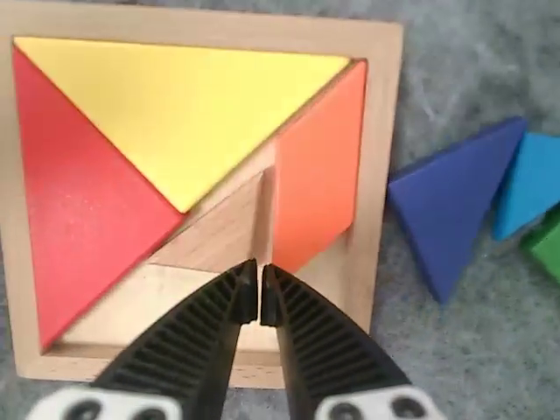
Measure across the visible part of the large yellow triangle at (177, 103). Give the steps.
True size ≈ 4.8 cm
Edges: (172, 204), (181, 46)
Size in pixels = √((181 − 172)² + (204 − 46)²) = 158 px
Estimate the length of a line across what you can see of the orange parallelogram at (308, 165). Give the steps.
True size ≈ 2.6 cm
Edges: (275, 163), (357, 169)
Size in pixels = √((357 − 275)² + (169 − 163)²) = 82 px
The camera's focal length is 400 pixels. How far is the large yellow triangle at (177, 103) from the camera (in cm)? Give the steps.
Distance from the camera = focal length × true size / size in pixels = 400 × 4.8 / 158 = 12.2 cm
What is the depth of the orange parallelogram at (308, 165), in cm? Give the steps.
Distance from the camera = focal length × true size / size in pixels = 400 × 2.6 / 82 = 12.7 cm
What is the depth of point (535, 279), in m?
0.142
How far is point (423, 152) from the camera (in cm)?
13.2
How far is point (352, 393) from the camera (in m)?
0.077
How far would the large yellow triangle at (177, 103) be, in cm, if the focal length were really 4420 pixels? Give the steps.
Distance from the camera = focal length × true size / size in pixels = 4420 × 4.8 / 158 = 134.3 cm
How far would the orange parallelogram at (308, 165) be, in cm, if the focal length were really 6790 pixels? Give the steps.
Distance from the camera = focal length × true size / size in pixels = 6790 × 2.6 / 82 = 215.3 cm
